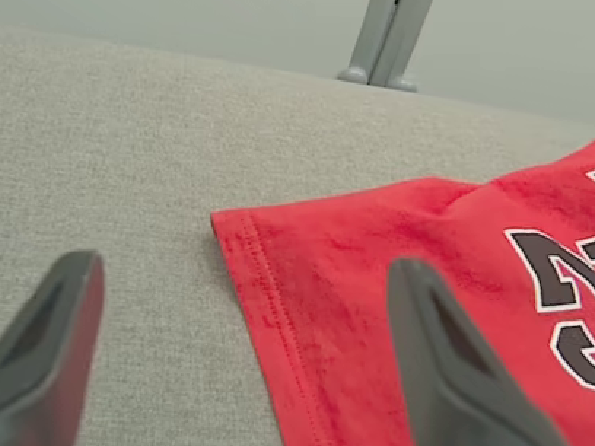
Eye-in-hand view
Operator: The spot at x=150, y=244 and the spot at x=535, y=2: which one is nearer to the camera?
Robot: the spot at x=150, y=244
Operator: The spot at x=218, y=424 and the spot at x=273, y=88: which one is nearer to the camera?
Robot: the spot at x=218, y=424
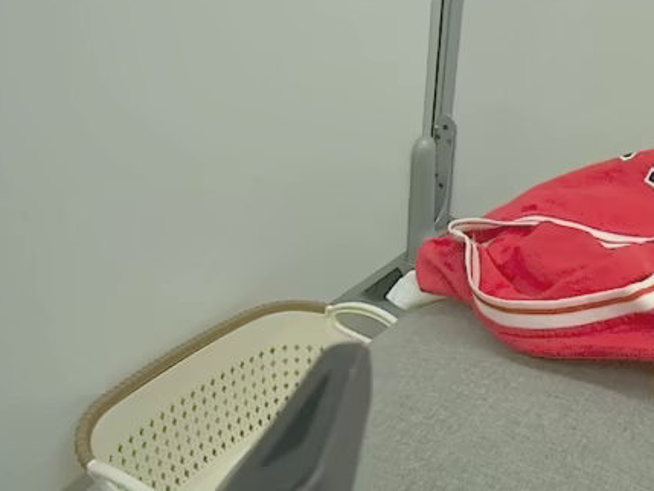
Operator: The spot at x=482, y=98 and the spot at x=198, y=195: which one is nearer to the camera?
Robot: the spot at x=198, y=195
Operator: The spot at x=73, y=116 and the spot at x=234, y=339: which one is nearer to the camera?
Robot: the spot at x=73, y=116
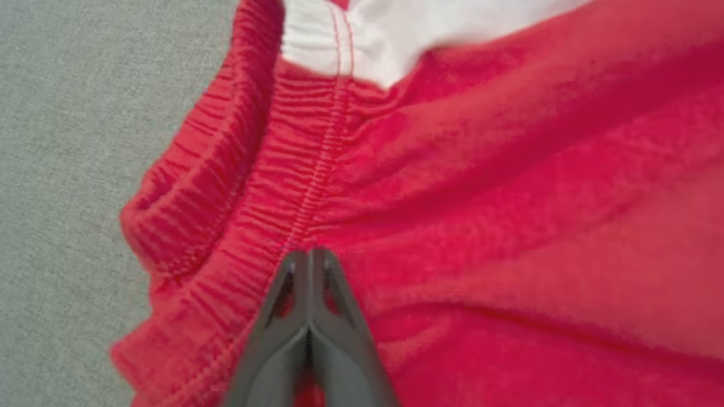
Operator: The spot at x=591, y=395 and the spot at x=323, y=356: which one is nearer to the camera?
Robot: the spot at x=323, y=356
